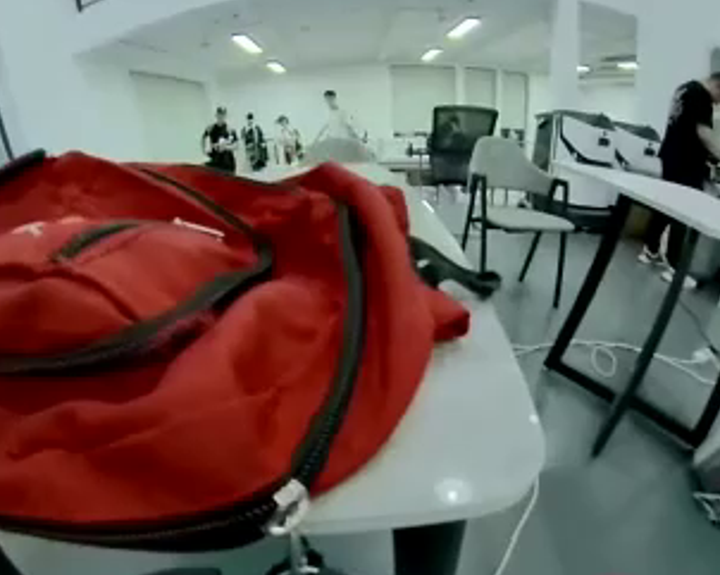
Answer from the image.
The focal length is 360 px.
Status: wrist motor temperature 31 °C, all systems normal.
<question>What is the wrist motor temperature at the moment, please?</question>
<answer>31 °C</answer>
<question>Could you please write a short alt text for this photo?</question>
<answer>A red backpack with dark zips lies on a white table in a bright room with people in the background.</answer>
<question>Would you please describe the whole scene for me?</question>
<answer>A red backpack rests on a white table in the foreground of a bright indoor room. Chairs and another table stand to the right, with white cables on the grey floor. Several people are standing in the background, and a person in dark clothes is at the right edge.</answer>
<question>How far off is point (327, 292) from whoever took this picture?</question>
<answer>207 mm</answer>
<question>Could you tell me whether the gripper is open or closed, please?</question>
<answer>The gripper can't be clearly seen.</answer>
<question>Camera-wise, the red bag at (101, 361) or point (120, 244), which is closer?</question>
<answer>The red bag at (101, 361)</answer>
